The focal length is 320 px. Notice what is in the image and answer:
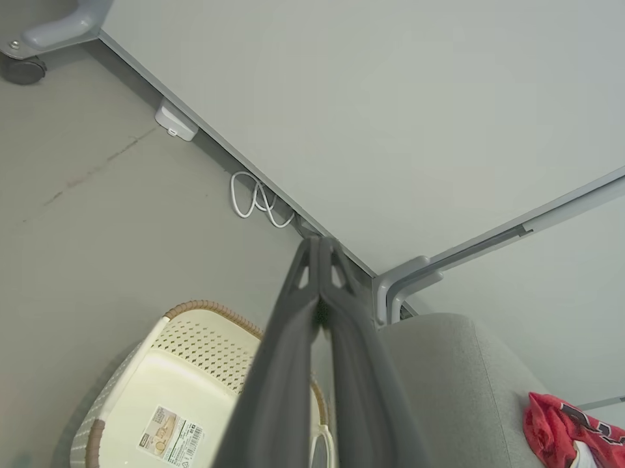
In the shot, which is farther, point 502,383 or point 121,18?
point 121,18

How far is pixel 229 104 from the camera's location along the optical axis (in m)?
0.69

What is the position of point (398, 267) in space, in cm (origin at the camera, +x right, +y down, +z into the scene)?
(26.0, 10.2, 94.6)

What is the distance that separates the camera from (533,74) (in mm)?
557

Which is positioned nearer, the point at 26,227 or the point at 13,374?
the point at 13,374

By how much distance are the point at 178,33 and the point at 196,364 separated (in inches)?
24.21

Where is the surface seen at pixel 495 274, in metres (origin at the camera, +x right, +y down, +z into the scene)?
(0.540, 0.121, 0.903)

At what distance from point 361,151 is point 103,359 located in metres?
0.61

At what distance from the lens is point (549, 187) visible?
0.70 metres

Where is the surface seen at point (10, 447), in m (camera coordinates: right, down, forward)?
(-0.331, 0.235, 0.345)

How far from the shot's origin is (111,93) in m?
0.67

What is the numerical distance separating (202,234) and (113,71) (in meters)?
0.42

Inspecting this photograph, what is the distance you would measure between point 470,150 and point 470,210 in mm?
170

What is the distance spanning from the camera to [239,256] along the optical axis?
0.72m

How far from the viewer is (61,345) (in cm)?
42.3

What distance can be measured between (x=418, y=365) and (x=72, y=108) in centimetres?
82.2

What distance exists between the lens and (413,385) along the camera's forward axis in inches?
23.17

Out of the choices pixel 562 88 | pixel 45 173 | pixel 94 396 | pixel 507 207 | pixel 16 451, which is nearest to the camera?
pixel 16 451

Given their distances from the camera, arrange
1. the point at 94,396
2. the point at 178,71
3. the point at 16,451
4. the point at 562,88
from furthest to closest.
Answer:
the point at 178,71
the point at 562,88
the point at 94,396
the point at 16,451

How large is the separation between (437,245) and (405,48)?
0.51 meters

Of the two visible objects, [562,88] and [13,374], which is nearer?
[13,374]

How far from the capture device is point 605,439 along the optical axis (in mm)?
445

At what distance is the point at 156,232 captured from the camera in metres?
0.60
